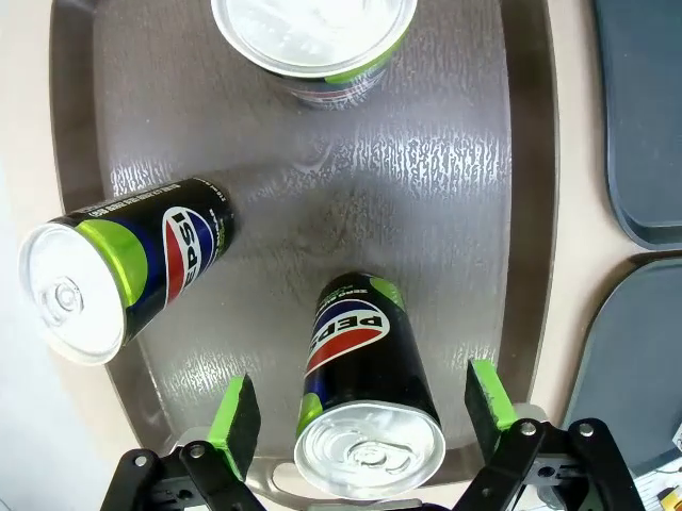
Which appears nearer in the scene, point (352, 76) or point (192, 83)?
point (352, 76)

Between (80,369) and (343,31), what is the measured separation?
0.322 meters

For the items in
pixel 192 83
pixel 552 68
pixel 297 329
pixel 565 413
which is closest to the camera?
pixel 552 68

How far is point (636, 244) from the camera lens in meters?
0.219

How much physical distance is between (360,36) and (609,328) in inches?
10.70

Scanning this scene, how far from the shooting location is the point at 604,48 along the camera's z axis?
176 mm

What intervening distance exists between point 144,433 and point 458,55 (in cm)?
34.1

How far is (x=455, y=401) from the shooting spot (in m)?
0.257

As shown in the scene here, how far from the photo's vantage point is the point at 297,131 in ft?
0.661

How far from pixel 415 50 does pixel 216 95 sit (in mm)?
112

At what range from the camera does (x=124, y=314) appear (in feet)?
0.355

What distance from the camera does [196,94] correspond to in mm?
195

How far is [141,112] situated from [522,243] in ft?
0.793

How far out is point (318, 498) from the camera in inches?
10.85

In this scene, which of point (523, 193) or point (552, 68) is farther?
point (523, 193)

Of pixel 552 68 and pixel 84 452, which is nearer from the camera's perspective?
pixel 552 68

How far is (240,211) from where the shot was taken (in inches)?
8.54

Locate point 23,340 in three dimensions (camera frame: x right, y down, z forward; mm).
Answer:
(-287, 72, 260)

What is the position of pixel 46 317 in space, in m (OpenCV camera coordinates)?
(-0.107, 0.021, 0.110)

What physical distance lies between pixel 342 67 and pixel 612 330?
275 mm

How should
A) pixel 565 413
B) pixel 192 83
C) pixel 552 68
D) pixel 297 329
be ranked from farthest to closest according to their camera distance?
pixel 565 413 → pixel 297 329 → pixel 192 83 → pixel 552 68

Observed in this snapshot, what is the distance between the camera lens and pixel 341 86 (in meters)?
0.111

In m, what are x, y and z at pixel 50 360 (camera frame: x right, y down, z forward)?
(-0.256, 0.088, 0.264)
